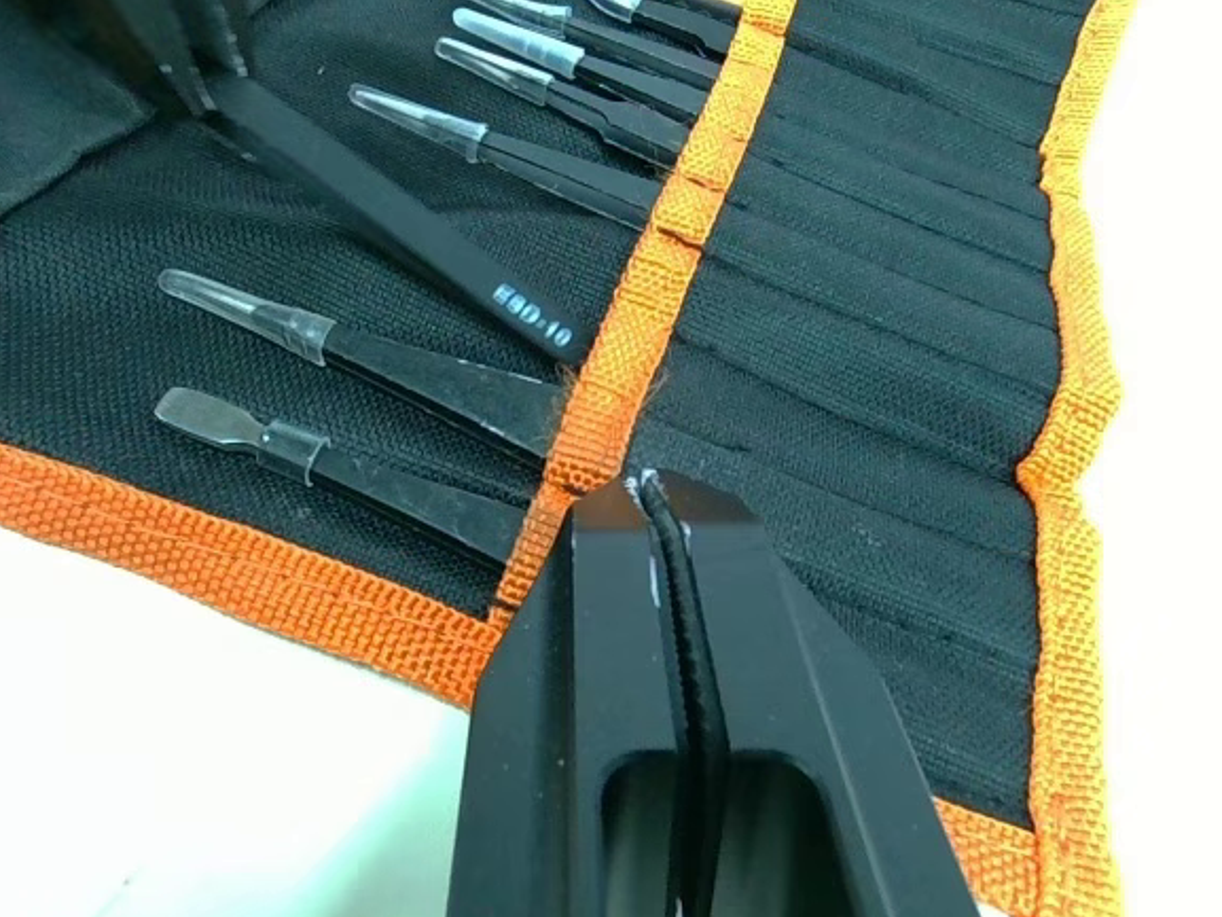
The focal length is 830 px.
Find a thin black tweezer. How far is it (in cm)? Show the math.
Pixel: (630, 126)
Endpoints: (440, 40), (681, 150)
Span in pixels = √((681 - 440)² + (150 - 40)²) = 265 px
Actual span ≈ 5.1 cm
Distance from the camera = focal length × actual span / span in pixels = 830 × 5.1 / 265 = 16.0 cm
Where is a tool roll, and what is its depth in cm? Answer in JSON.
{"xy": [846, 327], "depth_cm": 13.3}
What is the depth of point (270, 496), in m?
0.108
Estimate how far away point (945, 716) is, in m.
0.102
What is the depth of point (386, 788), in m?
0.093
